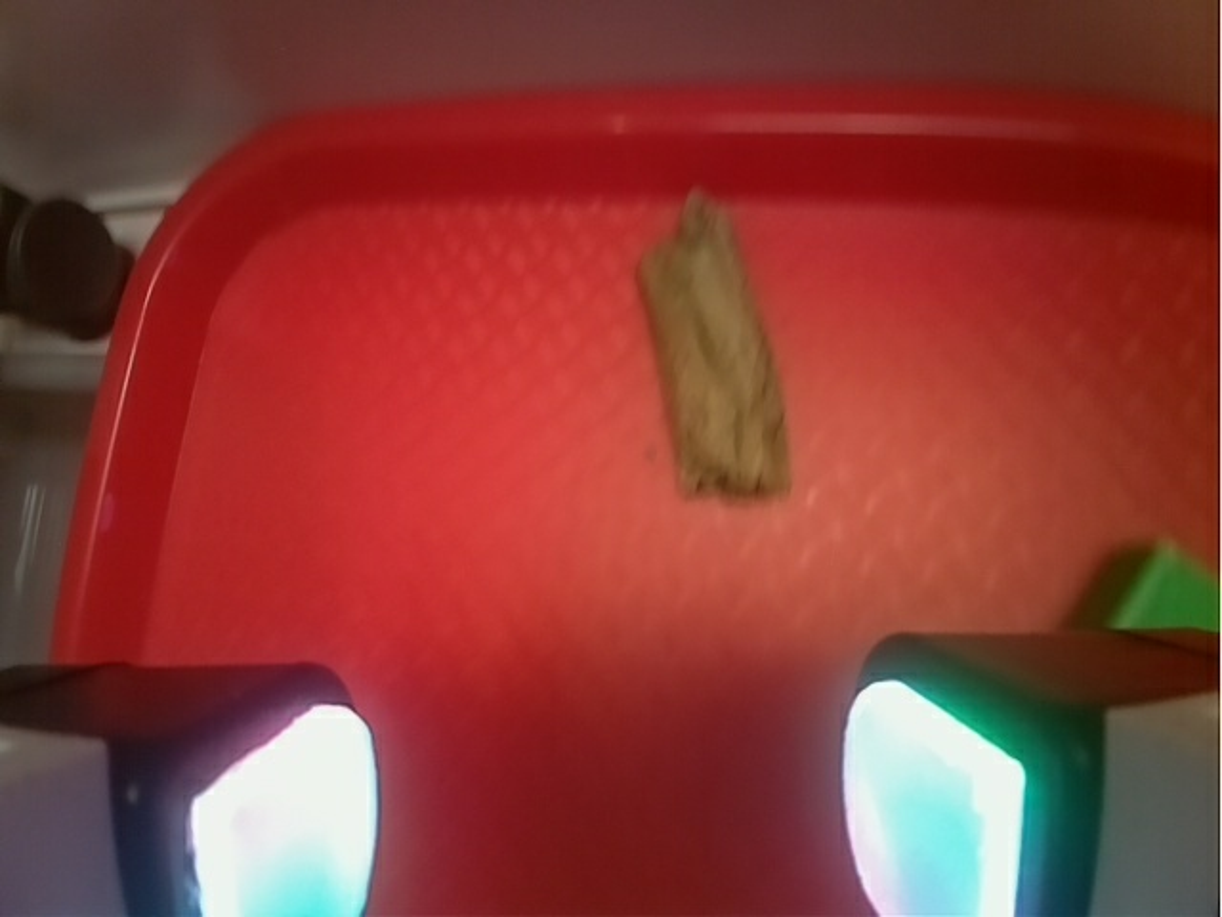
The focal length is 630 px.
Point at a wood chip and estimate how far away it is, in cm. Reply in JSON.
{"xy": [715, 362], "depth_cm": 13.0}
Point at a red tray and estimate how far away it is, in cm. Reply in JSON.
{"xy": [382, 144], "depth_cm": 15.3}
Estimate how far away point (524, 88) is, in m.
0.146
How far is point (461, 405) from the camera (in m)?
0.152
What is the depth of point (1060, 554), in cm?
11.8
